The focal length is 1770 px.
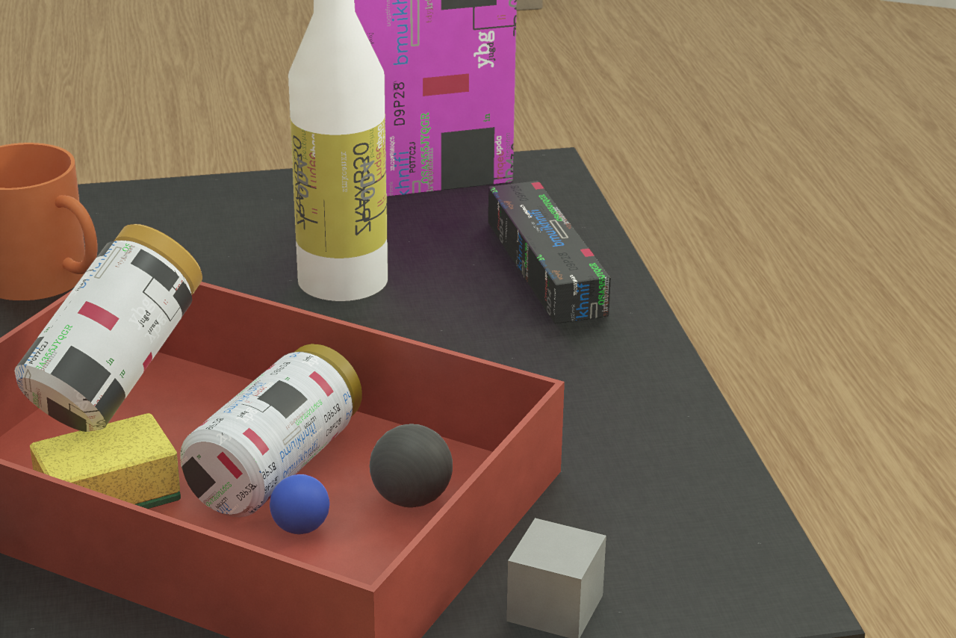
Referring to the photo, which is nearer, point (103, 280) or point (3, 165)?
point (103, 280)

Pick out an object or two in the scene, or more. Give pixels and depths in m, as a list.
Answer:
- ball [299,504]: 1.158 m
- mug [41,223]: 1.433 m

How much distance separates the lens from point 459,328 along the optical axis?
1.43 metres

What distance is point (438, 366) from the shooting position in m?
1.26

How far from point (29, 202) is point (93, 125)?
2418 mm

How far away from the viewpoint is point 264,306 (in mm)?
1311

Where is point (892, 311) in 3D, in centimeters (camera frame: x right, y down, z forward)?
(72.8, -1.4, 310.5)

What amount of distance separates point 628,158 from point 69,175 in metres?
2.31

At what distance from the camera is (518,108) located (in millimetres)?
3872

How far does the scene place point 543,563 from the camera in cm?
108.4

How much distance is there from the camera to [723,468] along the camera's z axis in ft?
4.13

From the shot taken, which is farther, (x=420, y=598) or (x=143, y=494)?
(x=143, y=494)

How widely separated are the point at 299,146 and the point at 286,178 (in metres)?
0.26

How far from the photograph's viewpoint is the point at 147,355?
120.5cm

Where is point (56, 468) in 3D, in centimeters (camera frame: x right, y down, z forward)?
(-28.1, 9.9, 117.5)

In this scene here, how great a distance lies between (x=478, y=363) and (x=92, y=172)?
2478 millimetres

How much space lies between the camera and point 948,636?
234.3 cm
